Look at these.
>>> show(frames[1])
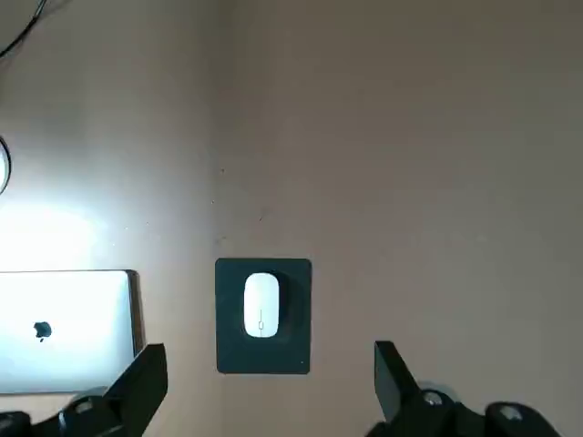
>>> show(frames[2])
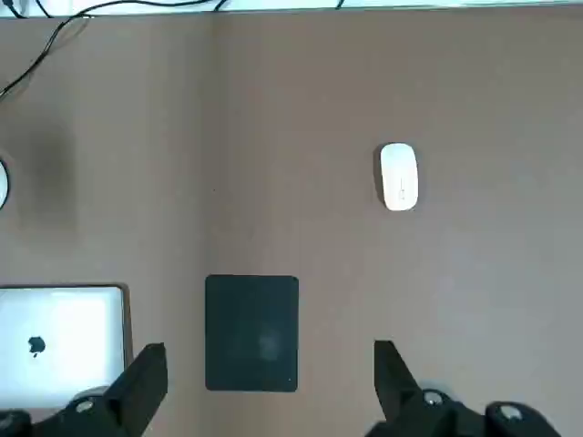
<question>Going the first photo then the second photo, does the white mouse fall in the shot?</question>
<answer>No.</answer>
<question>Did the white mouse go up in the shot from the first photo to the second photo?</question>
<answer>Yes.</answer>
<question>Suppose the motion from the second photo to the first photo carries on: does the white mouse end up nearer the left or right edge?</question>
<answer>Left.</answer>
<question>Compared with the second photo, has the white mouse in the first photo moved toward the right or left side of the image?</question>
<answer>Left.</answer>
